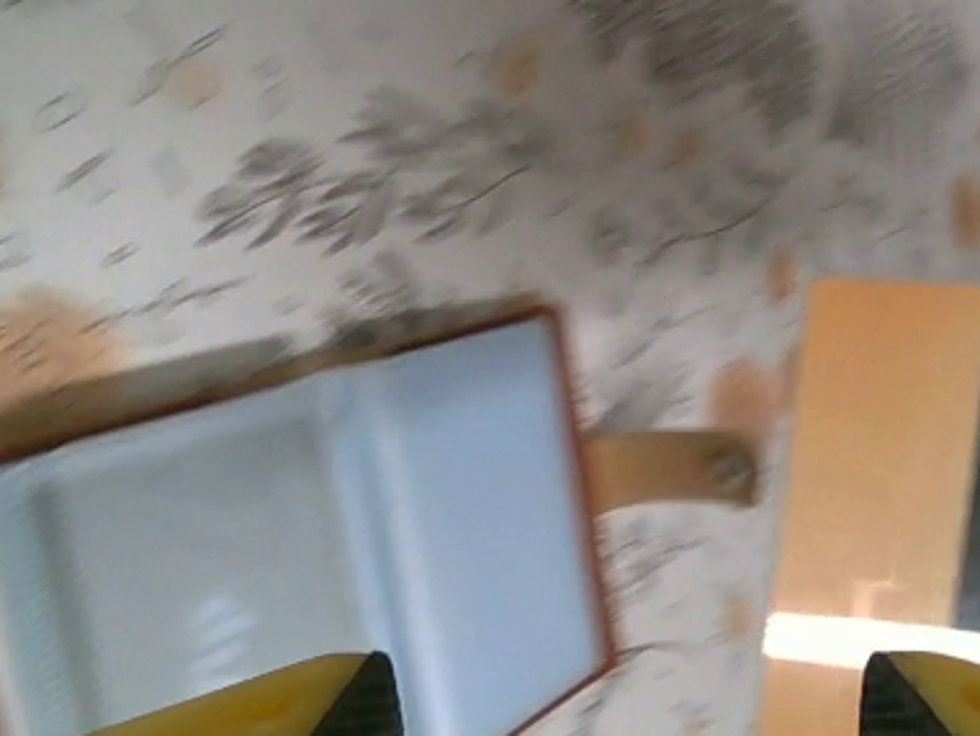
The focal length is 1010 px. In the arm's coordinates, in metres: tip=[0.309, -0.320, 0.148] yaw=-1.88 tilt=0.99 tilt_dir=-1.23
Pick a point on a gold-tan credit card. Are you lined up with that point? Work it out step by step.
Gold-tan credit card: pixel (898, 510)
Spot straight below the gripper: (89, 573)
Gap right in the picture ~ 0.085 m
Gap up in the picture ~ 0.009 m
Picture right, in the arm's axes = (cos(yaw), sin(yaw)) = (cos(-1.88), sin(-1.88)) = (-0.304, -0.953)
Picture up, in the arm's axes = (-sin(yaw), cos(yaw)) = (0.953, -0.304)
Move = gap right * picture right + gap up * picture up = 0.085 * (-0.304, -0.953) + 0.009 * (0.953, -0.304) = (-0.017, -0.084) m
New position = tip + move = (0.309, -0.320) + (-0.017, -0.084) = (0.292, -0.404) m
Length of the move = sqrt((-0.017)**2 + (-0.084)**2) = 0.086 m
Lined up (within 0.02 m)? 0.086 >= 0.02, so no
